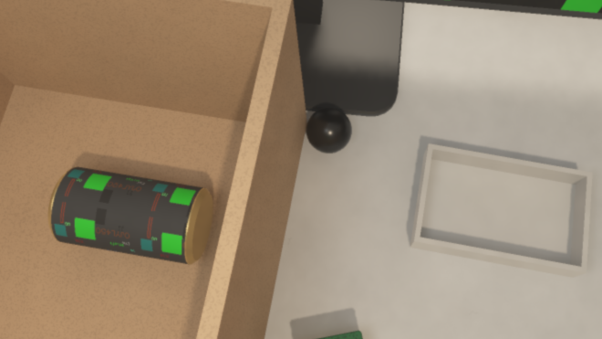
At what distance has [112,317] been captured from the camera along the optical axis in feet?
1.812

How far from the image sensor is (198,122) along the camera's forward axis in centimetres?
60.2

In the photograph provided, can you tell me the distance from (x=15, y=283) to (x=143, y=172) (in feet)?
0.478

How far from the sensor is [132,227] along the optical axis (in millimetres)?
510

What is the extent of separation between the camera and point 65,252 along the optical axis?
57.2cm

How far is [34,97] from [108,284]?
0.202 m

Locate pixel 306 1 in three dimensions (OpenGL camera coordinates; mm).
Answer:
(6, 158, -581)

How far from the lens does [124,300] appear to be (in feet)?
1.825

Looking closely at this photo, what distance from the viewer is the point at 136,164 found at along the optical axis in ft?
1.945

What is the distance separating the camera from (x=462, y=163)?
0.571 meters

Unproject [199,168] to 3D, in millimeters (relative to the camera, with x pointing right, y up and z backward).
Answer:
(-95, 1, -588)

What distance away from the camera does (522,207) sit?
561mm

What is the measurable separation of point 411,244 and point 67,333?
0.309m

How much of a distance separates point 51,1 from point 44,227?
0.229 m
